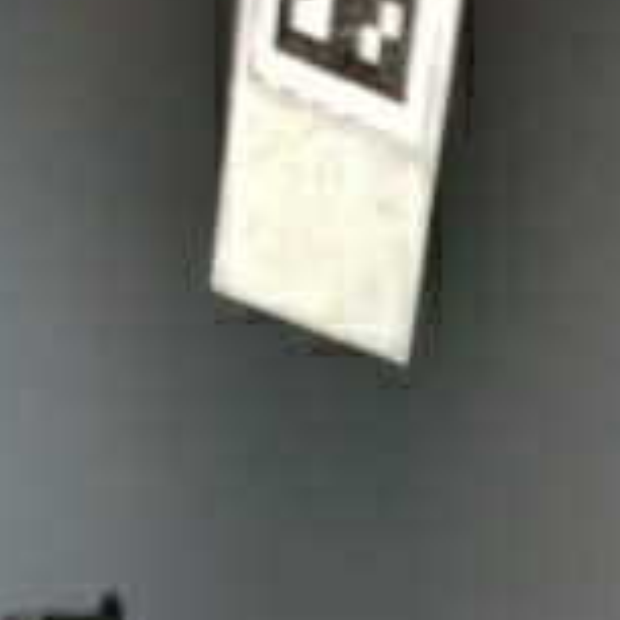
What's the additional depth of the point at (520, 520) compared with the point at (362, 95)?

1.5 inches

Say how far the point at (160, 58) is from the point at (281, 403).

1.7 inches

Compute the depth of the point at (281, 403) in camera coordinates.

5.1 inches

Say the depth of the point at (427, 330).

5.0 inches

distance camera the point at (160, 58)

4.8 inches

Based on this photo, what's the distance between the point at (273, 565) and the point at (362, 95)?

2.6 inches

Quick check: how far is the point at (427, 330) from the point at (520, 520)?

1.2 inches

